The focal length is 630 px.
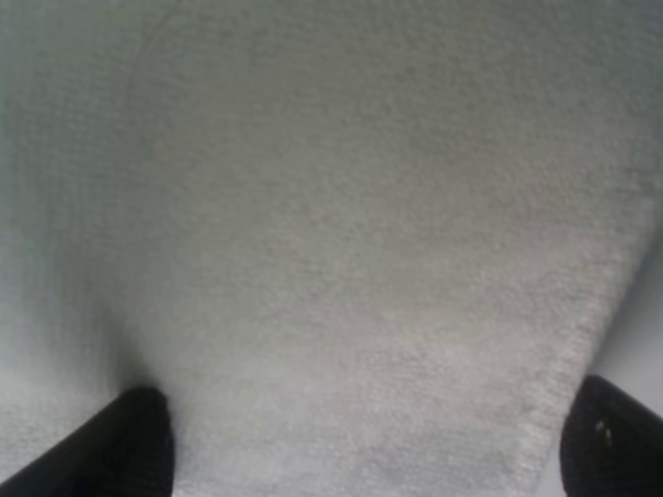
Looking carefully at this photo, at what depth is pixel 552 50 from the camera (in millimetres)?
95

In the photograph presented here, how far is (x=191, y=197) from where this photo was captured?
10.2 centimetres

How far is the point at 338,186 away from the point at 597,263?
49 millimetres

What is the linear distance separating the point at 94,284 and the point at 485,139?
70 millimetres

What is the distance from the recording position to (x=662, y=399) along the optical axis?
13.0 cm

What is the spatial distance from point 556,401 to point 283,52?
88 mm

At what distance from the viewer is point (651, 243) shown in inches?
4.42

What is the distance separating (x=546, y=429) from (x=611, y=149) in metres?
0.061

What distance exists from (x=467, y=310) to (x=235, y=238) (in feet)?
0.147

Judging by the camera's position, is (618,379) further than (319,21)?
Yes

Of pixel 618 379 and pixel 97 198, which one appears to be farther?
pixel 618 379

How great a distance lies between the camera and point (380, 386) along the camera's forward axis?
0.407 feet

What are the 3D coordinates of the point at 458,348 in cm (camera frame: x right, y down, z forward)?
(2.4, 2.0, 12.1)

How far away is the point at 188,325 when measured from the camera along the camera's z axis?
0.114 m

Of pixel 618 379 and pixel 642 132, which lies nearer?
pixel 642 132

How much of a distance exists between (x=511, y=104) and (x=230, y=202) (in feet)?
0.154

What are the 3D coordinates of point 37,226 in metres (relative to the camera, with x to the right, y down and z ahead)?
(-0.047, -0.003, 0.103)

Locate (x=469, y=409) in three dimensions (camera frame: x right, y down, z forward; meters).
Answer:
(0.028, 0.033, 0.129)

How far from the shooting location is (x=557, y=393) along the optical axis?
0.128 m

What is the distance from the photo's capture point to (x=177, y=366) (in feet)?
0.388

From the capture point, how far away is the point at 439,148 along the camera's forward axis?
10.1 centimetres
